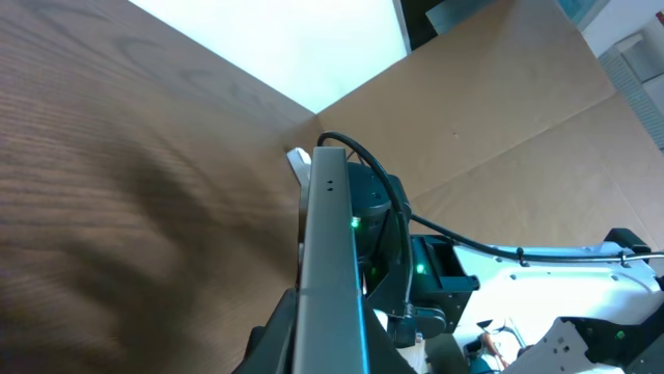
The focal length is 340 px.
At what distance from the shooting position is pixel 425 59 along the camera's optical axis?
1.006m

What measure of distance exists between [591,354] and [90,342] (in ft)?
1.471

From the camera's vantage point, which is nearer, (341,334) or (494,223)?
(341,334)

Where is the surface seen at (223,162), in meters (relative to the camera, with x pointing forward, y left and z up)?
(0.488, 0.162, 0.036)

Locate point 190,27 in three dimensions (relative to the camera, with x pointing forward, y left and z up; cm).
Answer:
(57.0, 24.7, 27.2)

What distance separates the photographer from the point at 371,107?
1061 millimetres

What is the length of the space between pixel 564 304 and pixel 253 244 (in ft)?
1.149

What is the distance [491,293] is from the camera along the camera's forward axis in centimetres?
26.6

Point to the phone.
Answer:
[330,239]

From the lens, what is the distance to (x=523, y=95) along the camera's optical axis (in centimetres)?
89.5

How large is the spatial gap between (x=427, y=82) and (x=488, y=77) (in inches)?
6.44

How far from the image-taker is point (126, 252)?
10.95 inches

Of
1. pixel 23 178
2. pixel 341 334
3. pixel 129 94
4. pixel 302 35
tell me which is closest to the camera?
pixel 341 334

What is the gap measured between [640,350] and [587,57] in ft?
2.655

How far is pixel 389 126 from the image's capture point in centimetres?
103.2

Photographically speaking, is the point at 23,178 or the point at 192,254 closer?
the point at 23,178

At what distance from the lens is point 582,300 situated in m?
0.284

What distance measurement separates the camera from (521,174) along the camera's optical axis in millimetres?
886
